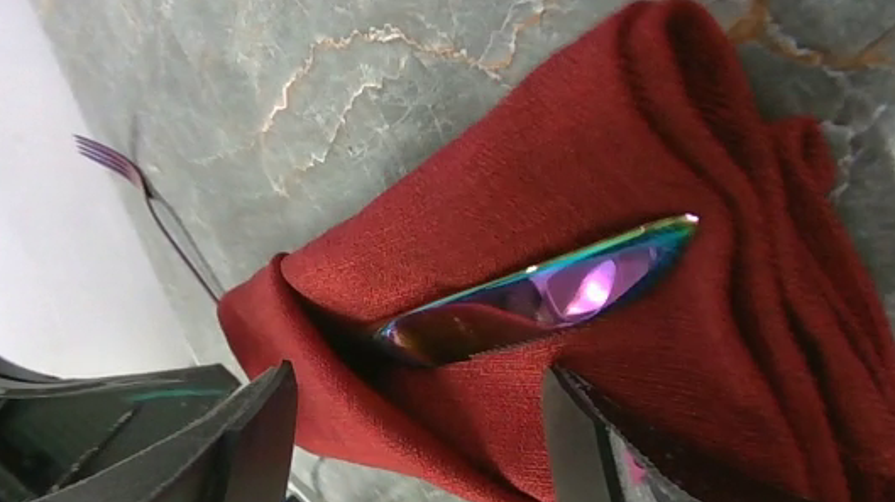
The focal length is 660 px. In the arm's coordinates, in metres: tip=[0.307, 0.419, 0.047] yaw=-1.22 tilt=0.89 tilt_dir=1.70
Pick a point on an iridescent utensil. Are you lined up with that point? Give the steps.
Iridescent utensil: pixel (564, 291)
Going straight down, the gripper lands at: (476, 345)
Gap right in the picture ≈ 0.023 m
Gap up in the picture ≈ 0.031 m
Picture right, in the arm's axes = (cos(yaw), sin(yaw)) = (cos(-1.22), sin(-1.22)) = (0.344, -0.939)
Picture up, in the arm's axes = (-sin(yaw), cos(yaw)) = (0.939, 0.344)
Move = gap right × picture right + gap up × picture up = 0.023 × (0.344, -0.939) + 0.031 × (0.939, 0.344) = (0.037, -0.011) m
Goal = tip + move = (0.307, 0.419) + (0.037, -0.011) = (0.344, 0.408) m
Distance to move = √(0.037² + (-0.011)²) = 0.039 m
Lined up (within 0.02 m)? 0.039 ≥ 0.02, so no
